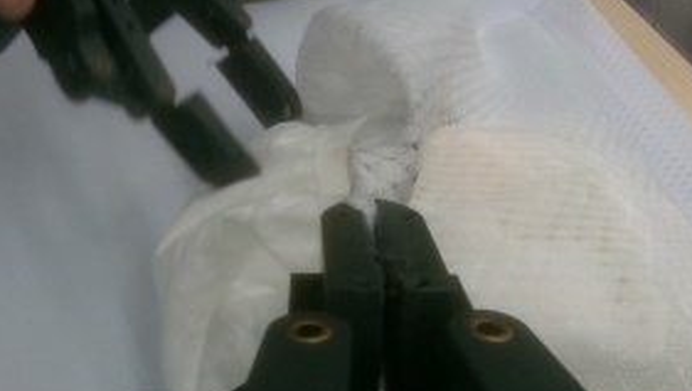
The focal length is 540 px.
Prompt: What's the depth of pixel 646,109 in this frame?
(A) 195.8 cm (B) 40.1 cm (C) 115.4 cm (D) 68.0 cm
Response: B

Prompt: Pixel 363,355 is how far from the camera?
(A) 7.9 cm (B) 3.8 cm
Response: A

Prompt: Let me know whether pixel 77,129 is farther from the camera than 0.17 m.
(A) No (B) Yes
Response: B

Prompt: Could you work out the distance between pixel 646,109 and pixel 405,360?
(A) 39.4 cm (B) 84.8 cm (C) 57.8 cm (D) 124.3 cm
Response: A

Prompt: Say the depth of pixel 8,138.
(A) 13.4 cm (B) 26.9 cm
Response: B

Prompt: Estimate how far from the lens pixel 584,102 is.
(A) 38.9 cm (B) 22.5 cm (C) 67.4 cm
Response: A

